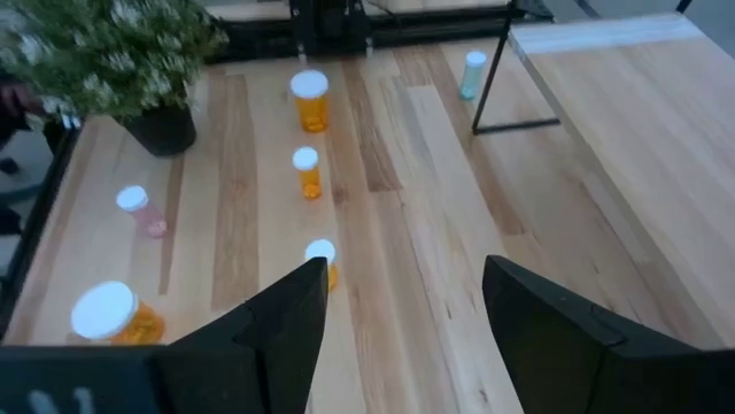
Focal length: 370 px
the white round cap at (310,84) left-right relation to gripper: left
the pink bottle left/right of gripper: left
remaining stroke from fingertips to the white round cap at (310,84) (inches): 15.1
wrist-cam vertical offset from the gripper's centerline to the white round cap at (310,84) (inches): up by 1.5
the pink bottle depth along approach from fingertips (inches): 9.5
